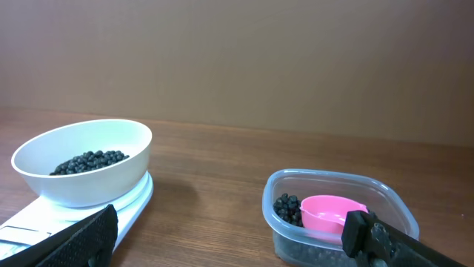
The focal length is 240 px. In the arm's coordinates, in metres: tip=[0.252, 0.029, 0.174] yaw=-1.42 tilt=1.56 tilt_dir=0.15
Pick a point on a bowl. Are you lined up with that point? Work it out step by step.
Bowl: pixel (83, 189)
Spot straight below the gripper: below the picture
Gap right in the picture ≈ -0.172 m
Gap up in the picture ≈ 0.148 m
Picture right, in the arm's axes = (cos(yaw), sin(yaw)) = (cos(-1.42), sin(-1.42)) = (0.150, -0.989)
Picture up, in the arm's axes = (-sin(yaw), cos(yaw)) = (0.989, 0.150)
Move = gap right * picture right + gap up * picture up = -0.172 * (0.150, -0.989) + 0.148 * (0.989, 0.150) = (0.121, 0.192) m
Target = tip + move = (0.252, 0.029) + (0.121, 0.192) = (0.373, 0.221) m
Length of the move = sqrt(0.121^2 + 0.192^2) = 0.227 m
Lined up (within 0.02 m)? 0.227 >= 0.02, so no
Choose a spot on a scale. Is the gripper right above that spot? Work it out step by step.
Scale: pixel (45, 218)
Spot straight below the gripper: below the picture
Gap right in the picture ≈ -0.240 m
Gap up in the picture ≈ 0.159 m
Picture right, in the arm's axes = (cos(yaw), sin(yaw)) = (cos(-1.42), sin(-1.42)) = (0.150, -0.989)
Picture up, in the arm's axes = (-sin(yaw), cos(yaw)) = (0.989, 0.150)
Move = gap right * picture right + gap up * picture up = -0.240 * (0.150, -0.989) + 0.159 * (0.989, 0.150) = (0.121, 0.261) m
Target = tip + move = (0.252, 0.029) + (0.121, 0.261) = (0.373, 0.290) m
Length of the move = sqrt(0.121^2 + 0.261^2) = 0.288 m
Lined up (within 0.02 m)? 0.288 >= 0.02, so no
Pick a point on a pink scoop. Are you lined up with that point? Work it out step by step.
Pink scoop: pixel (324, 208)
Spot straight below the gripper: below the picture
Gap right in the picture ≈ 0.118 m
Gap up in the picture ≈ 0.163 m
Picture right, in the arm's axes = (cos(yaw), sin(yaw)) = (cos(-1.42), sin(-1.42)) = (0.150, -0.989)
Picture up, in the arm's axes = (-sin(yaw), cos(yaw)) = (0.989, 0.150)
Move = gap right * picture right + gap up * picture up = 0.118 * (0.150, -0.989) + 0.163 * (0.989, 0.150) = (0.179, -0.092) m
Target = tip + move = (0.252, 0.029) + (0.179, -0.092) = (0.431, -0.063) m
Length of the move = sqrt(0.179^2 + (-0.092)^2) = 0.201 m
Lined up (within 0.02 m)? 0.201 >= 0.02, so no
